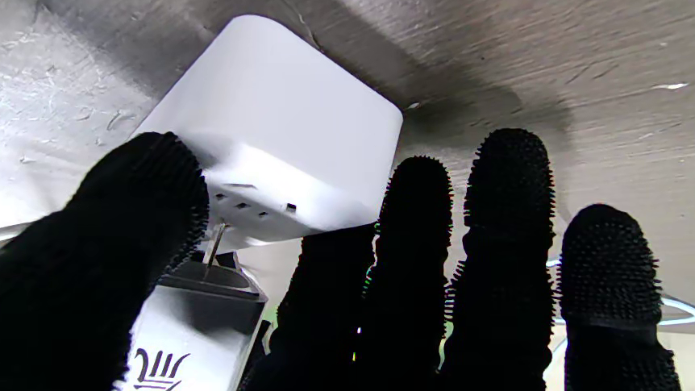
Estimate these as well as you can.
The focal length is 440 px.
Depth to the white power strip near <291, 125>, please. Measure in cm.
It's 8.5 cm away.
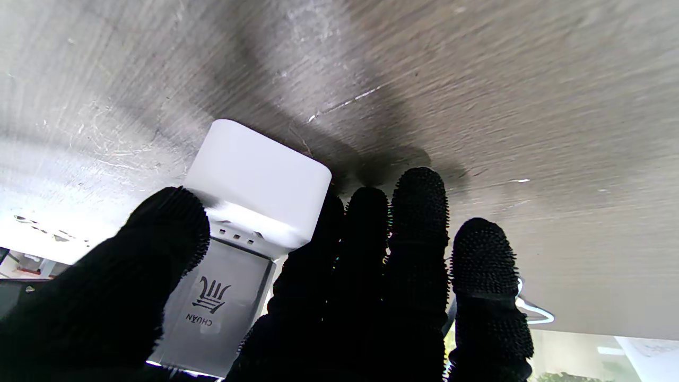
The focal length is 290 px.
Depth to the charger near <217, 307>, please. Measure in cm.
It's 10.5 cm away.
